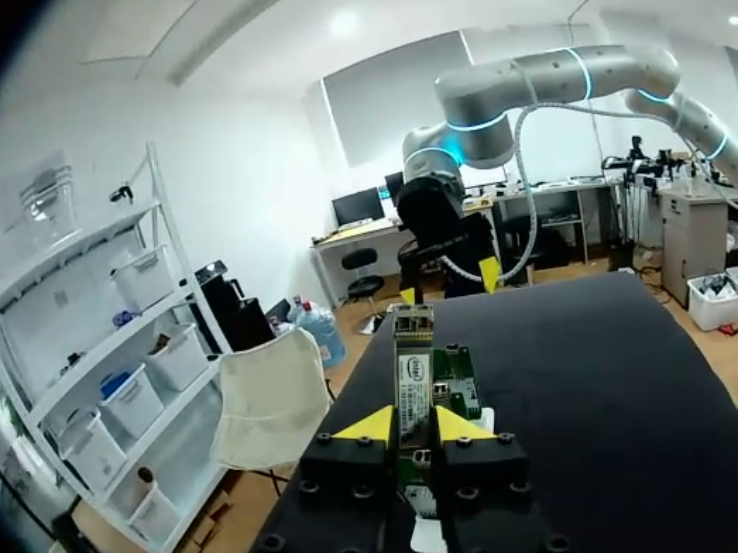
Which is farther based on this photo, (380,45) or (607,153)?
(380,45)

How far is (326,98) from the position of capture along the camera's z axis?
10.033 ft

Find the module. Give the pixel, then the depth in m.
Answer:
(414, 361), 0.104 m

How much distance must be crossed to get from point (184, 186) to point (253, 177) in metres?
0.751

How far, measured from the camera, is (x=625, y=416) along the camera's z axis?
9.74 inches

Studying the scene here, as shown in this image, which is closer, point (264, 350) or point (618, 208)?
point (264, 350)

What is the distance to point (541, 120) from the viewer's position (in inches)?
88.73

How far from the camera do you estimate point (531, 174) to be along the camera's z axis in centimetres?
245.6

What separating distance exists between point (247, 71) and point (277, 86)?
68.7cm

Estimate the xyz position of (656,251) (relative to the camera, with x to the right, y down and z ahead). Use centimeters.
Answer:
(248.3, -28.3, 167.5)

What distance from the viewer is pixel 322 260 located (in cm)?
313.5

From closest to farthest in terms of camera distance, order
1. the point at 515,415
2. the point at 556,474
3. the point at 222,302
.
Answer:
the point at 556,474 → the point at 515,415 → the point at 222,302

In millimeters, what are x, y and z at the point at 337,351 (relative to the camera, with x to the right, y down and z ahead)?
(-240, 559, 2168)

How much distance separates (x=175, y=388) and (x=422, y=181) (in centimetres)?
146.1

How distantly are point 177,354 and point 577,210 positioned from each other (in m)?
3.152

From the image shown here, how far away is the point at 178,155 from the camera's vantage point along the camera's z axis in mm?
1781

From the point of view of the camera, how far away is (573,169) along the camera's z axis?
2.245 m

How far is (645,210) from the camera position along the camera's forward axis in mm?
1566
